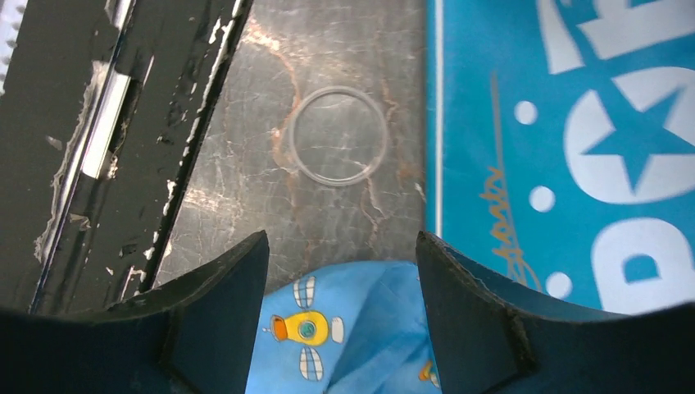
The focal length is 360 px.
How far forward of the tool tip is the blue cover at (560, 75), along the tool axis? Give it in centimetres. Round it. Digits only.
14
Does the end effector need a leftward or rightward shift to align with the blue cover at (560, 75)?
right
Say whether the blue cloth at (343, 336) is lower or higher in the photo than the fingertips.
lower
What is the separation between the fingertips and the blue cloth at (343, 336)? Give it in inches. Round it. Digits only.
4
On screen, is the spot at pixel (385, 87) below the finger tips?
no
